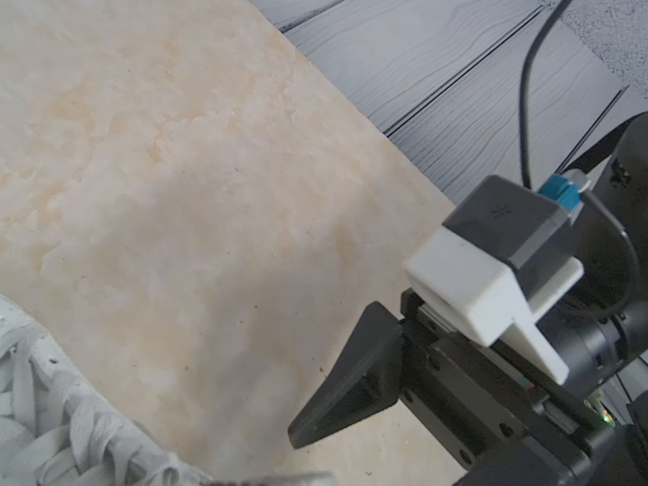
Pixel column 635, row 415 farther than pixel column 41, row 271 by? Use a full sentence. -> With pixel column 41, row 271 set to zero depth, pixel column 635, row 415 sits at 17.6cm.
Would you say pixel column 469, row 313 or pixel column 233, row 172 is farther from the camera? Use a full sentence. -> Depth comparison of pixel column 469, row 313 and pixel column 233, row 172: the farther is pixel column 233, row 172.
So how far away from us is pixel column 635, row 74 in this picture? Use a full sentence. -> Pixel column 635, row 74 lies at roughly 61.3cm from the camera.
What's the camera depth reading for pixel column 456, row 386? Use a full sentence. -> From the look of it, pixel column 456, row 386 is 21.6cm from the camera.
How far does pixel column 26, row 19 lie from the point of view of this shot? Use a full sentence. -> In this image, the depth of pixel column 26, row 19 is roughly 34.3cm.
